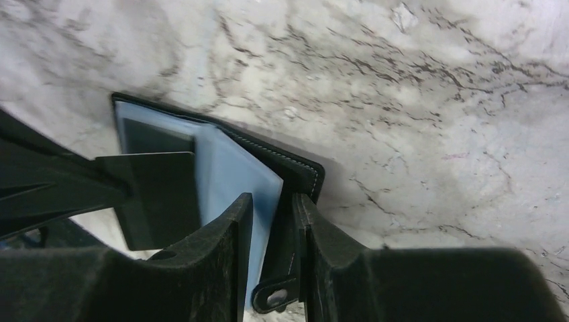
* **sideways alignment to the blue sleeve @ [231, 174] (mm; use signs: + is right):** -25
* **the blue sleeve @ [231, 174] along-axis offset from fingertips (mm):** 22
